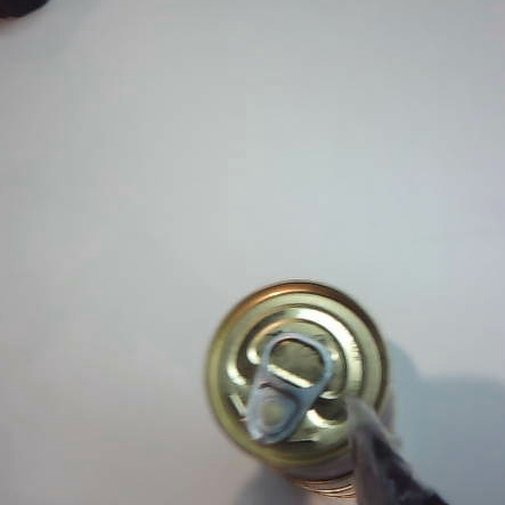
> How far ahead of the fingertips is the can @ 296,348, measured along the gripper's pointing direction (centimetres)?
About 5.5 centimetres.
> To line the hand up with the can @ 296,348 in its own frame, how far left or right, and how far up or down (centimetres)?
Right 3.8 centimetres, then down 3.2 centimetres.
